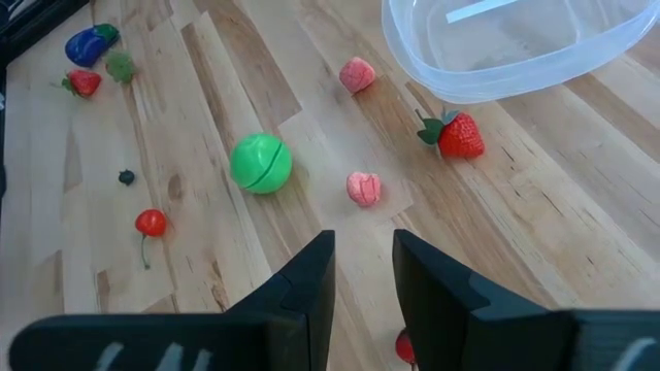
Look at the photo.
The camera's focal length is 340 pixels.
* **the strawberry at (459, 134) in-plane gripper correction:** Right by 75 mm / up by 8 mm.
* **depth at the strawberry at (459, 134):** 234 mm.
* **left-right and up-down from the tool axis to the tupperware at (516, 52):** Right by 132 mm / up by 64 mm.
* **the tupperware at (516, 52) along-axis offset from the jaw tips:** 191 mm.
